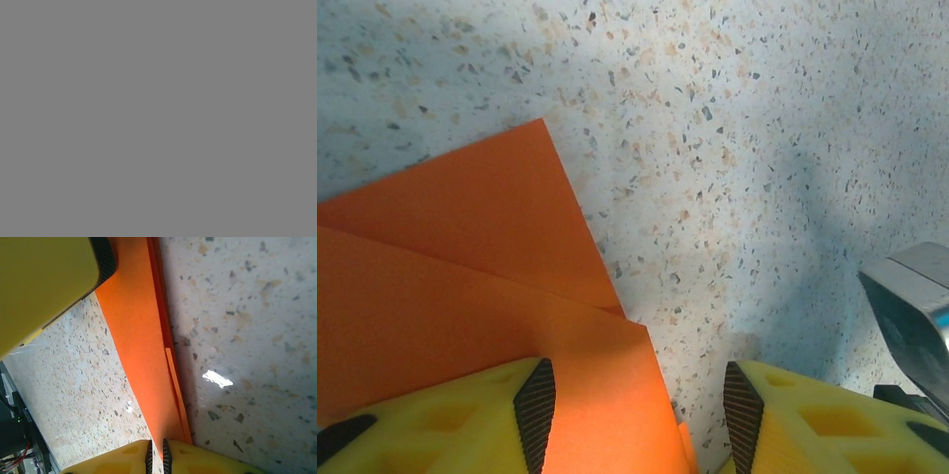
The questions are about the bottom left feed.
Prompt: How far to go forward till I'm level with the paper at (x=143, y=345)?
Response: 1.8 cm

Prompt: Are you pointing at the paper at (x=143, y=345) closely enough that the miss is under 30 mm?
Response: no

